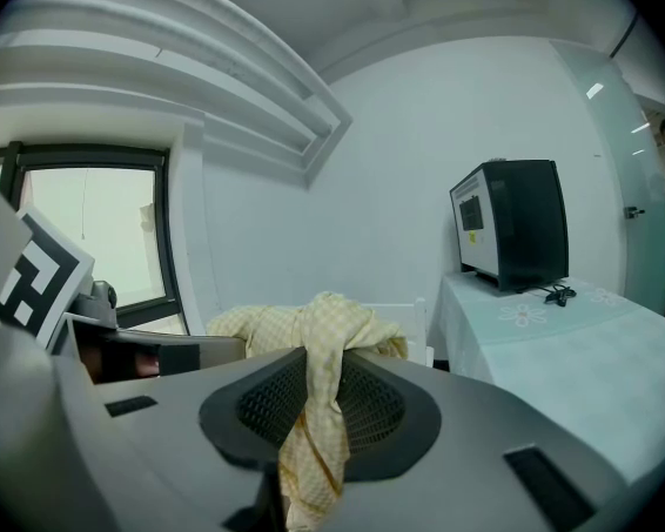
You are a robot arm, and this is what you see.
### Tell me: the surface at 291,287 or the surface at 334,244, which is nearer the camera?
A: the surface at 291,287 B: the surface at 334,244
A

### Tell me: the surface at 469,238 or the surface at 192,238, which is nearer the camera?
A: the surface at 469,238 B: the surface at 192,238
B

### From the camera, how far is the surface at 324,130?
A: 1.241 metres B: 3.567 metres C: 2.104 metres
A

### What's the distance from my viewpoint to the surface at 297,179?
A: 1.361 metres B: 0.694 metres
A

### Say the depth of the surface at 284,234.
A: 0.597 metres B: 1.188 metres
B

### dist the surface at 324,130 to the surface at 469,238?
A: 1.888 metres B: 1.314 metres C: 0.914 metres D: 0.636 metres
B

